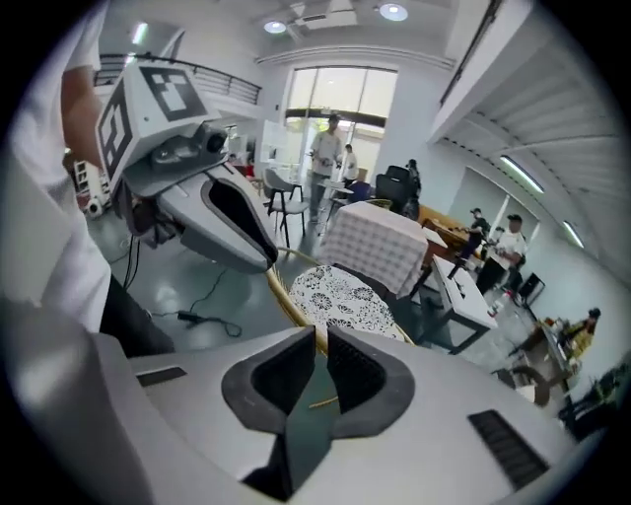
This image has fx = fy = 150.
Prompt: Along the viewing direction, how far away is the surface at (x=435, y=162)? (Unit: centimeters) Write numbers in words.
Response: three hundred five centimetres

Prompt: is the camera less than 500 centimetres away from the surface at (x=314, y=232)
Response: yes

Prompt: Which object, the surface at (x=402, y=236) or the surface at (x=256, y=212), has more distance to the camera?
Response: the surface at (x=402, y=236)

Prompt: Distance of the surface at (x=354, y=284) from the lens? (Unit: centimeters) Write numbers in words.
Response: sixty-four centimetres

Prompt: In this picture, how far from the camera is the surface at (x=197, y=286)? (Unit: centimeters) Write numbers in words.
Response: ninety-four centimetres

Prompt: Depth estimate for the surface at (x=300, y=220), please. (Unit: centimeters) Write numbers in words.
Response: two hundred thirty-eight centimetres

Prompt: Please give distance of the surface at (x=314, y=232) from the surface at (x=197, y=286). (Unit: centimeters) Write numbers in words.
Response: one hundred sixty centimetres

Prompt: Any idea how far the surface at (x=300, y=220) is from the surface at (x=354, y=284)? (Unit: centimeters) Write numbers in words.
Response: one hundred ninety-one centimetres

